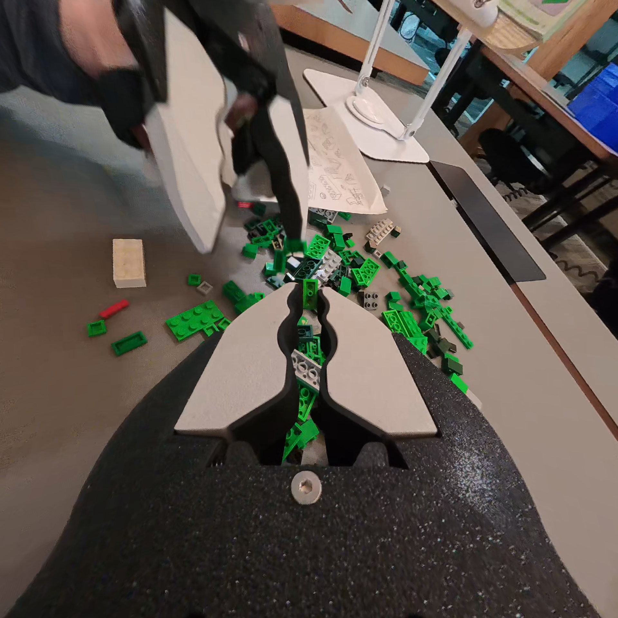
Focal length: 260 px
> The small green plate at column 310, row 294 vs the white brick at column 128, row 262: is the first one nearer the camera?
[a] Yes
[b] No
a
> How far back from the lens is point column 229, row 30?
[a] 8.3 inches
[b] 2.8 inches
[c] 4.8 inches
c
> Which would the camera see as farther away: point column 49, row 257 or point column 55, row 152?
[a] point column 55, row 152
[b] point column 49, row 257
a
> How far is point column 46, row 63 from where the picture was taken?
[a] 2.3 inches
[b] 1.4 inches
[c] 5.6 inches
[d] 3.6 inches
c
> Which of the two, point column 617, row 117 or point column 139, row 361, is further from the camera?
[a] point column 139, row 361
[b] point column 617, row 117
b
